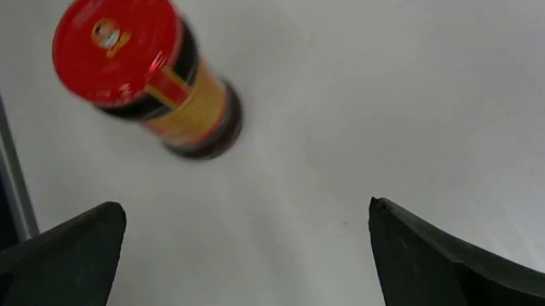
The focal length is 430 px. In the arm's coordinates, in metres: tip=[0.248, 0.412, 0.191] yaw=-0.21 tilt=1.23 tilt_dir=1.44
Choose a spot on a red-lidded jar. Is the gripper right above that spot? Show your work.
Red-lidded jar: pixel (124, 51)
Where the gripper would land: (299, 257)
Offset right in the image ≈ -0.061 m
Offset up in the image ≈ 0.082 m
Image right, in the arm's axes = (cos(yaw), sin(yaw)) = (cos(-0.21), sin(-0.21)) = (0.978, -0.208)
Image up, in the arm's axes = (-sin(yaw), cos(yaw)) = (0.208, 0.978)
Move = offset right × image right + offset up × image up = -0.061 × (0.978, -0.208) + 0.082 × (0.208, 0.978) = (-0.043, 0.093) m
Goal = tip + move = (0.248, 0.412) + (-0.043, 0.093) = (0.205, 0.505) m
Distance to move = √((-0.043)² + 0.093²) = 0.102 m
Lined up (within 0.02 m)? 0.102 ≥ 0.02, so no
